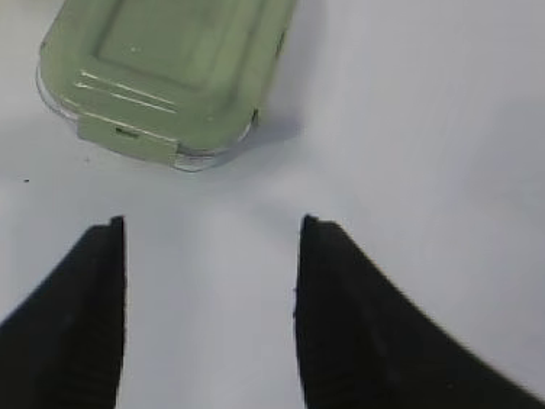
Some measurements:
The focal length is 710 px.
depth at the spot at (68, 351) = 82 millimeters
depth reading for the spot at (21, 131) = 348 millimeters
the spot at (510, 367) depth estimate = 349 millimeters
